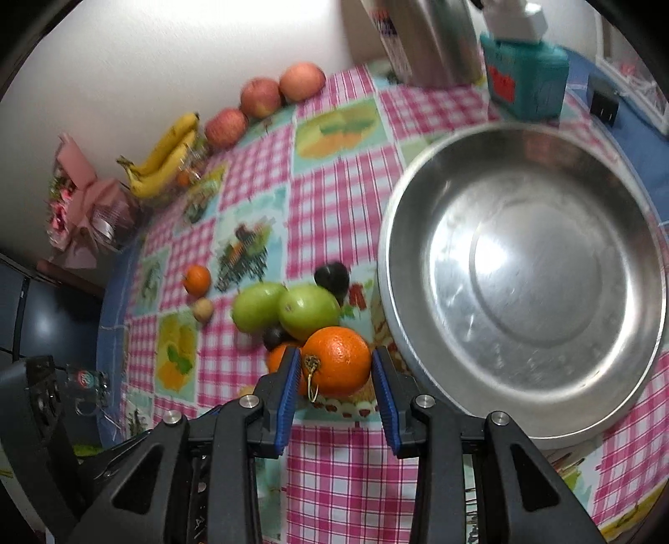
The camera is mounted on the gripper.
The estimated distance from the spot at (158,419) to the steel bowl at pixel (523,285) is 17 in.
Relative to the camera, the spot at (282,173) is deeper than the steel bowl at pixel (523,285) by 5 in.
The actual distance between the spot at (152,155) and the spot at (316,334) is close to 20 in.
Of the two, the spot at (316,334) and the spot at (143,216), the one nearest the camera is the spot at (316,334).
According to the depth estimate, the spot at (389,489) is 5 in from the camera.
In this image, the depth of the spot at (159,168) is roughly 15 in.
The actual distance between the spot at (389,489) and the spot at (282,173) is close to 13 in.
